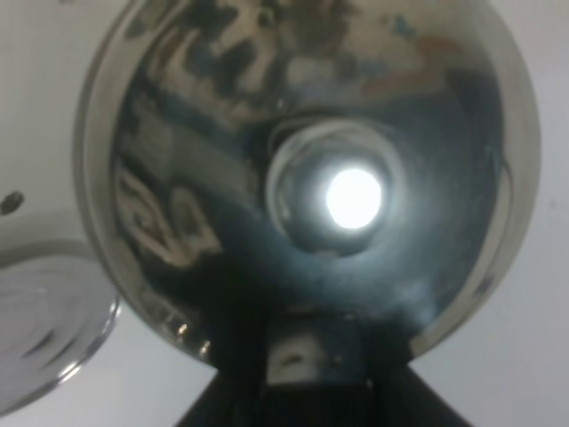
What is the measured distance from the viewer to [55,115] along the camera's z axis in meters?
0.19

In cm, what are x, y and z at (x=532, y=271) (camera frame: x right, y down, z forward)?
(14.8, 3.3, 32.1)

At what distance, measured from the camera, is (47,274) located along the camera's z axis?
225 millimetres

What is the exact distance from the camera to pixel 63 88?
183 millimetres

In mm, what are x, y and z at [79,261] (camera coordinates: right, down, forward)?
(-89, 19, 235)

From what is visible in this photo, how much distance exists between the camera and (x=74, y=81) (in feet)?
0.60

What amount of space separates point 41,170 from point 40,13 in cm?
5.8

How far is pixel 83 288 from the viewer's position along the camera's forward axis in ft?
0.81

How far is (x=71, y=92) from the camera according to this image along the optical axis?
186mm

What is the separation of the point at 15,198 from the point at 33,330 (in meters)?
0.07

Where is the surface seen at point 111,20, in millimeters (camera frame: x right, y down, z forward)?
(-57, -66, 180)

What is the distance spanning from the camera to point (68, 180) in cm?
20.7

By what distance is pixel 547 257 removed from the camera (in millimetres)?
316

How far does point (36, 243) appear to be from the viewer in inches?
8.37
